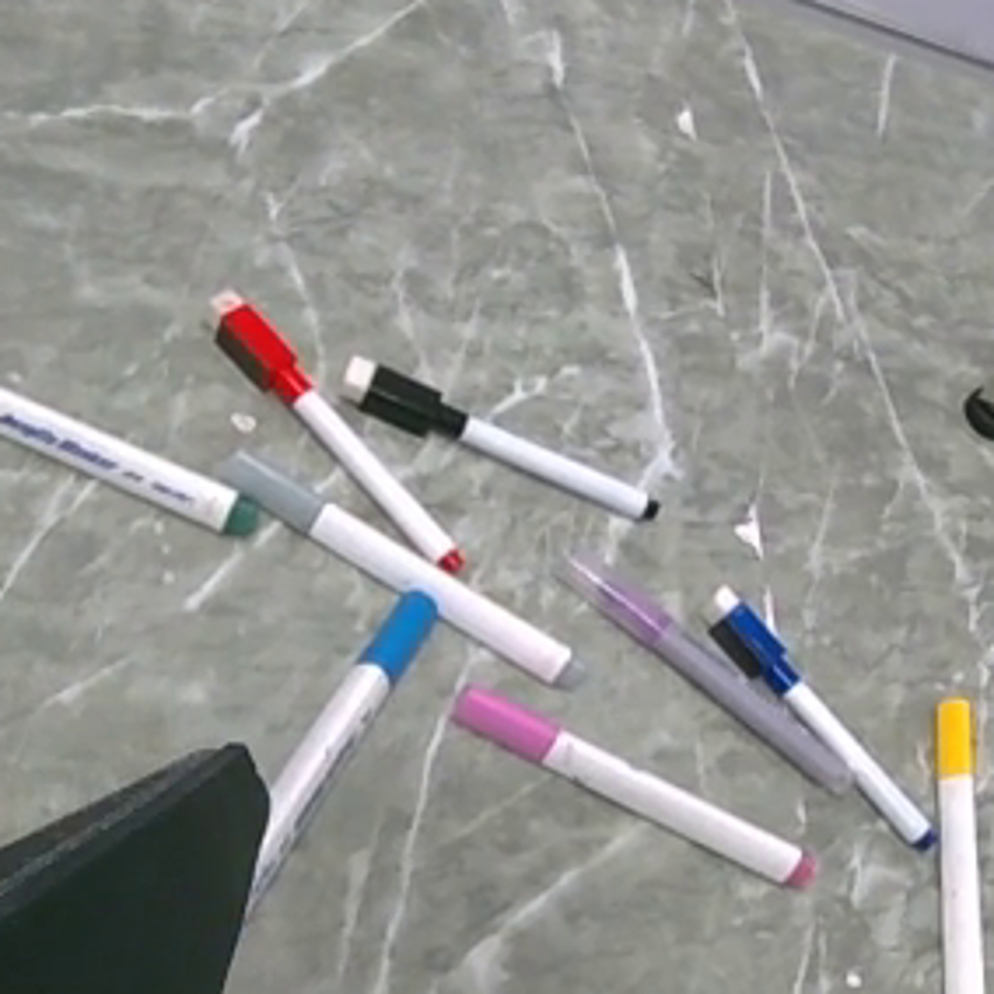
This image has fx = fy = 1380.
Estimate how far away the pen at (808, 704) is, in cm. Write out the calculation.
Actual size ≈ 10.7 cm
Opposite edges: (715, 607), (936, 837)
Apparent size = √((936 − 715)² + (837 − 607)²) = 319 px
Distance = focal length × actual size / apparent size = 1380 × 10.7 / 319 = 46.3 cm
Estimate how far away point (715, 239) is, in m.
0.551
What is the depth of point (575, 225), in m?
0.519
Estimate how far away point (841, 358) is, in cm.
55.5
